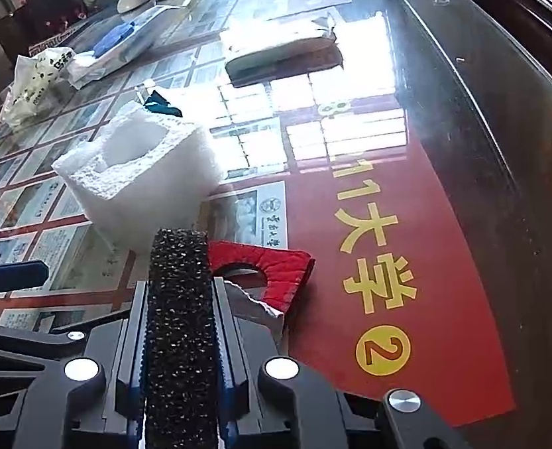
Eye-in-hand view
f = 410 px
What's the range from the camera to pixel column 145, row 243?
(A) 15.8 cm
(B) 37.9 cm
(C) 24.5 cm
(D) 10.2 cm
C
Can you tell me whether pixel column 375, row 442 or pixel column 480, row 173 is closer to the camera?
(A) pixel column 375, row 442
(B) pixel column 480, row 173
A
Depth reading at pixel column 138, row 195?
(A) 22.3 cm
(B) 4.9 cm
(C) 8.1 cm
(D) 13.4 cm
A
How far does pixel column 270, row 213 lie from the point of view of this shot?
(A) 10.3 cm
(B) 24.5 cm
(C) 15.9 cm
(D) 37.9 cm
B
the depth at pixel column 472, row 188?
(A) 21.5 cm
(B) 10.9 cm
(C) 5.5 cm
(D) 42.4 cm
A
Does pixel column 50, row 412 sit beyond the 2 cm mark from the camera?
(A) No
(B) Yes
B
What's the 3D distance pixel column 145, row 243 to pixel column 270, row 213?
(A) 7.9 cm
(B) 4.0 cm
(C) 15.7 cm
A
